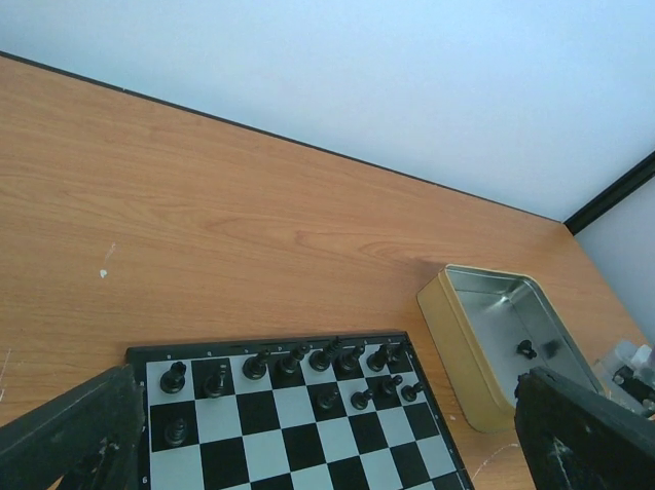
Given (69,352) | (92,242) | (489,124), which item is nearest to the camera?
(69,352)

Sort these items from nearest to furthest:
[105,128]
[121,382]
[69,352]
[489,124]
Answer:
[121,382] < [69,352] < [105,128] < [489,124]

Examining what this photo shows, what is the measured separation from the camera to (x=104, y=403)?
83mm

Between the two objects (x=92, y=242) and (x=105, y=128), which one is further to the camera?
(x=105, y=128)

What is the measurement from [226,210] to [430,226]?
331 mm

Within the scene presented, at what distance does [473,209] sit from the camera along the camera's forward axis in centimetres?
75.2

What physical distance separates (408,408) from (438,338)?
0.380 ft

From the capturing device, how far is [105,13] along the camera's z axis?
1.558ft

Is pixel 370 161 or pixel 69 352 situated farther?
pixel 370 161

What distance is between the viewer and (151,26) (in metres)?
0.493

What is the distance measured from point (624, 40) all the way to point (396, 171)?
393 mm

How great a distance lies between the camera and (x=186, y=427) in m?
0.278

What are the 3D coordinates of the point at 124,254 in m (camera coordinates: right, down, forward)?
(-0.188, 0.009, 0.369)

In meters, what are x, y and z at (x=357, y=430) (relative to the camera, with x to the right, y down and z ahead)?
(0.026, 0.159, 0.342)

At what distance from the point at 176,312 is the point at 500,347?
0.404m

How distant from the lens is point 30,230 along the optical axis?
0.342m

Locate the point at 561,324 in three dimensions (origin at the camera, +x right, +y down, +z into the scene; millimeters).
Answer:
(308, 104, 526)

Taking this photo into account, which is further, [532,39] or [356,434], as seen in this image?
[532,39]

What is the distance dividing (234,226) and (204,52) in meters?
0.253

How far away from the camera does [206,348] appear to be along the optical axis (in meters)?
0.328

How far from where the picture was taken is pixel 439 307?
18.83 inches

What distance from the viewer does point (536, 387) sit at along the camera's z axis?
92 millimetres

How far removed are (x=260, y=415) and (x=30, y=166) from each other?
32.3 cm
